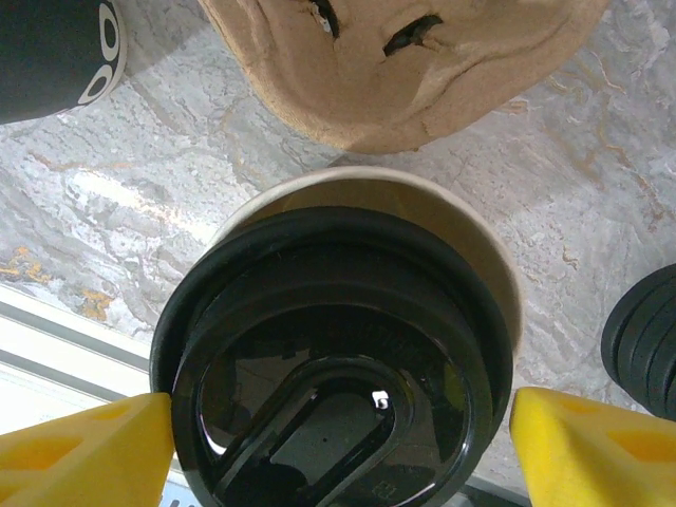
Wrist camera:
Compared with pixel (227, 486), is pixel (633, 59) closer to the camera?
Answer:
No
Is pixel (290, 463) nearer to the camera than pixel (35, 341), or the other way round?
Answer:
Pixel (290, 463)
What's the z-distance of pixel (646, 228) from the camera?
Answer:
21.6 cm
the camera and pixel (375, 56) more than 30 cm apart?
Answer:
No
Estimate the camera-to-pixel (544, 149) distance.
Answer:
20.0 cm
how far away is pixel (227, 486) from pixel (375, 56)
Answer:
13.8 cm
